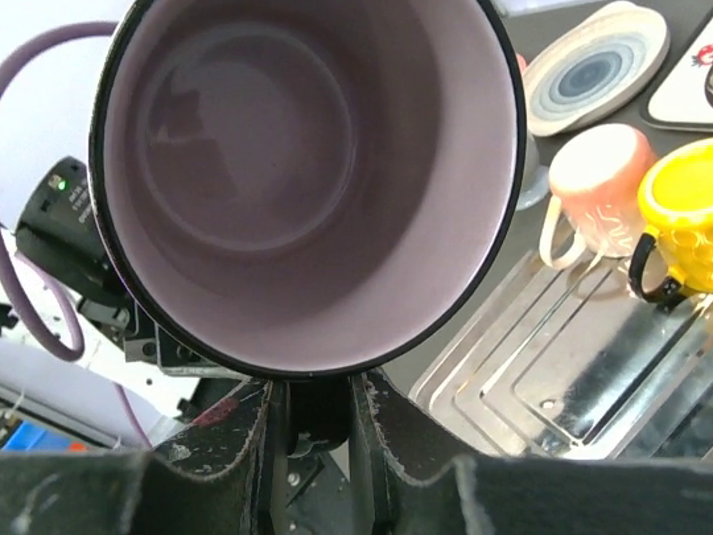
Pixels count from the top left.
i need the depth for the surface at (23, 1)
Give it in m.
Estimated at 0.642 m.
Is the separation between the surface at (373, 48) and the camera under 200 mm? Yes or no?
yes
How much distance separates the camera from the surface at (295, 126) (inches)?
The surface at (295, 126) sits about 6.2 in away.
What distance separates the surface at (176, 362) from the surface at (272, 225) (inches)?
I get 3.1 in.
